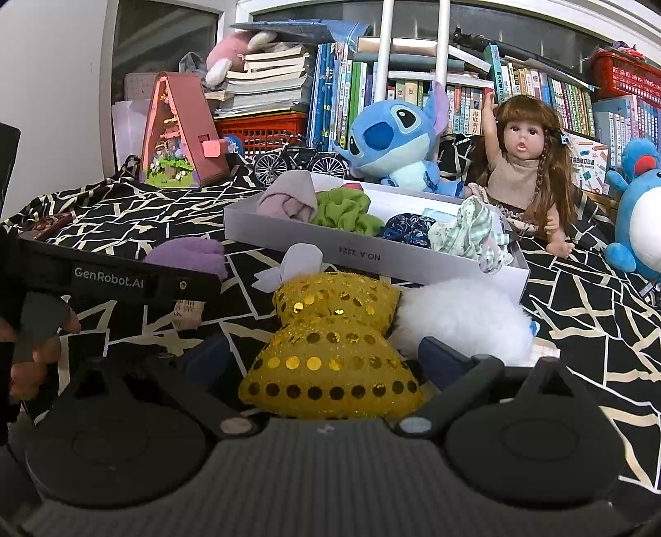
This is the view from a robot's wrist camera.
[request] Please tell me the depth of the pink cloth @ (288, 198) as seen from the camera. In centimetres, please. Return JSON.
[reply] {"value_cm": 29.6}
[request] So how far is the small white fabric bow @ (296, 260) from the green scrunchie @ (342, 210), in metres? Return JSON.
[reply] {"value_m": 0.101}
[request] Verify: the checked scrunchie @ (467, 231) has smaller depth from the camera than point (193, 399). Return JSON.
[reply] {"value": false}
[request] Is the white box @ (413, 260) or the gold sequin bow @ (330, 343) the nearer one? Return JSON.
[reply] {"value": "gold sequin bow"}
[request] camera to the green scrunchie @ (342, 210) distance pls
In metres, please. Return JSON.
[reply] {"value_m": 0.303}
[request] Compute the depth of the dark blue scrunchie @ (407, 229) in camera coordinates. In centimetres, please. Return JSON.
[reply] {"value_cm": 28.9}
